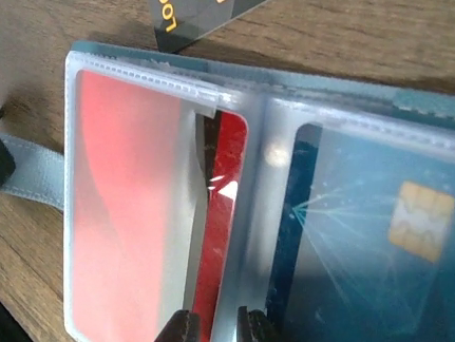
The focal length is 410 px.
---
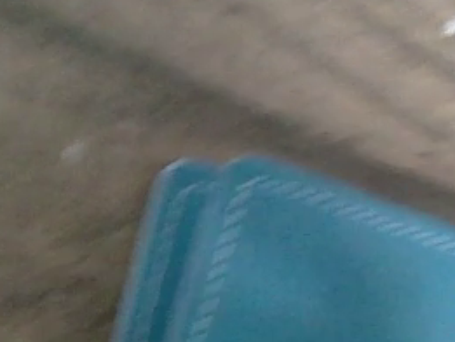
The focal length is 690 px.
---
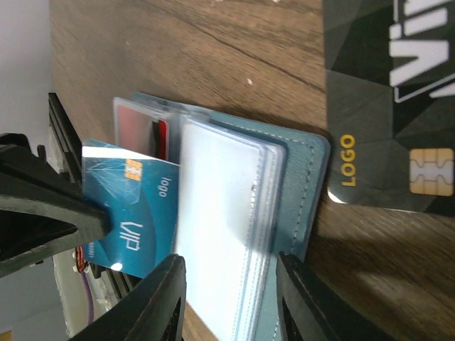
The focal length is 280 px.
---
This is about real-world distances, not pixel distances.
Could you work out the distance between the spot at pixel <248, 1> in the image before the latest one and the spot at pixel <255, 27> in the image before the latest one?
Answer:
Around 5 mm.
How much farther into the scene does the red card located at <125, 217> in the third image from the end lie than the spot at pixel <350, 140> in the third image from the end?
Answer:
Around 34 mm.
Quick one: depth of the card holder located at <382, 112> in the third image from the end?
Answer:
Around 71 mm.
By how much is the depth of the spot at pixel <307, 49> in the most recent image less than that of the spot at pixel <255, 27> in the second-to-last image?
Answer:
41 mm.
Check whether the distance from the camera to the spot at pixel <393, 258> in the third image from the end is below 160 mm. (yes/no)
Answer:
Yes.
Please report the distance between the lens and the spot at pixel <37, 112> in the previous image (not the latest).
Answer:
Around 116 mm.
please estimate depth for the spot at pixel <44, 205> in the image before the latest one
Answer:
Around 116 mm.
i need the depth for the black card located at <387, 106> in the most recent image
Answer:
Around 71 mm.
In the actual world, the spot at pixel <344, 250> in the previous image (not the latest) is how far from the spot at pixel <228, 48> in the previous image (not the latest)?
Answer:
Around 42 mm.
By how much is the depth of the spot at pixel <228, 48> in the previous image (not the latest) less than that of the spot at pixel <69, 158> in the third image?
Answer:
279 mm.
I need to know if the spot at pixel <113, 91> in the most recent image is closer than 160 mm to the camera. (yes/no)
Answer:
No.
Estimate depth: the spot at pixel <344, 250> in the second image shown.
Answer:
Around 113 mm.
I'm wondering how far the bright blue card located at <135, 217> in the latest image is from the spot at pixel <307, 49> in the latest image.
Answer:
Around 116 mm.
